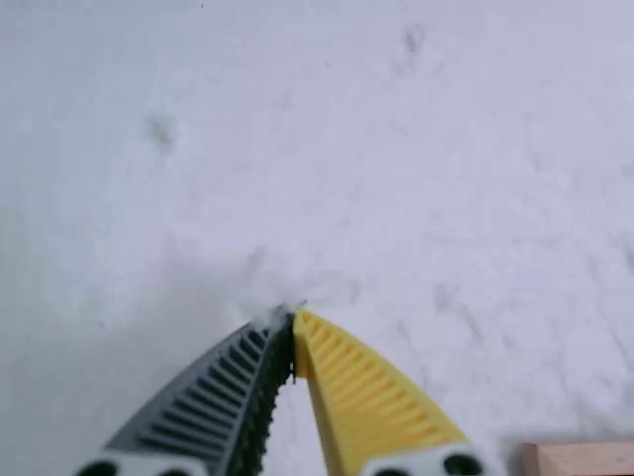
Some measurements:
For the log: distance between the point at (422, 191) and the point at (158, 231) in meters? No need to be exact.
The Euclidean distance from the point at (422, 191) to the point at (158, 231) measures 0.10 m.
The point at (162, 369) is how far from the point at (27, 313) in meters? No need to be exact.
From the point at (27, 313) to the point at (162, 369) it is 0.05 m.
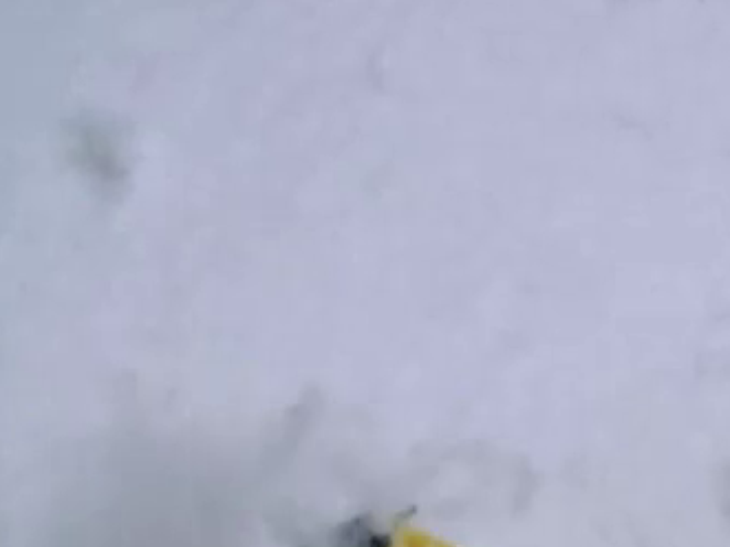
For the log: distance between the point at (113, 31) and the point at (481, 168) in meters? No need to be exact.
The Euclidean distance from the point at (113, 31) to the point at (481, 168) measures 0.07 m.
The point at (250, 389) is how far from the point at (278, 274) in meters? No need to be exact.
From the point at (278, 274) to the point at (250, 389) it is 0.02 m.
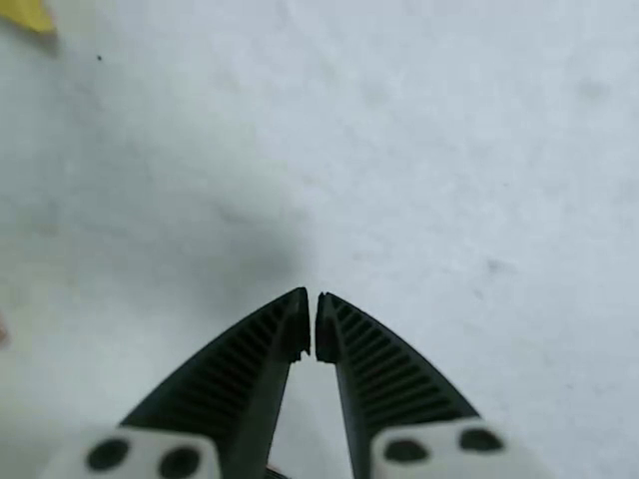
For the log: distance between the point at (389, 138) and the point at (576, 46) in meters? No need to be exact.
The Euclidean distance from the point at (389, 138) to the point at (576, 46) measures 0.05 m.
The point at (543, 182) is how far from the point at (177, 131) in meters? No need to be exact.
From the point at (177, 131) to the point at (543, 182) it is 0.10 m.
